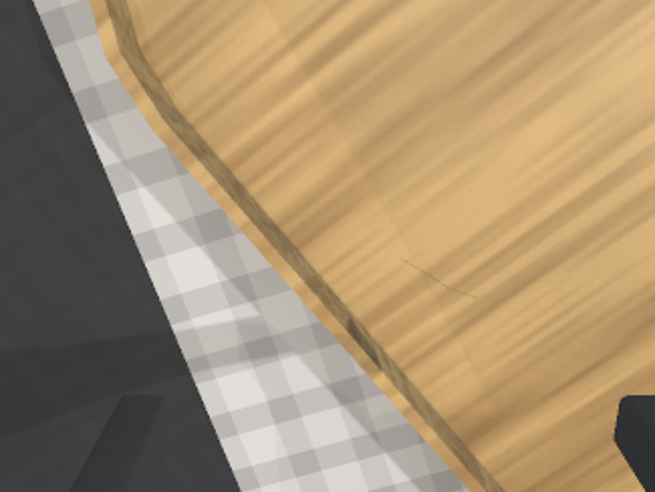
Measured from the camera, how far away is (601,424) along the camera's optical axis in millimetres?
181

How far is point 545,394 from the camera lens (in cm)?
17.8

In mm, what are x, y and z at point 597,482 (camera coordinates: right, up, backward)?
(77, -67, -187)

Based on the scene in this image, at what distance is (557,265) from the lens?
6.54 inches

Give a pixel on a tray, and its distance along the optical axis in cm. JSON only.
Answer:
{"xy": [591, 115], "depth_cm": 15.4}

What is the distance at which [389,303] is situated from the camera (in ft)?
0.557

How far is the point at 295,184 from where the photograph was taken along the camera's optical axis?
16.0cm

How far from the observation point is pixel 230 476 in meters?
0.191

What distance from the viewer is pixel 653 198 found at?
0.527 feet

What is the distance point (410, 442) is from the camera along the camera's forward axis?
18.7 centimetres
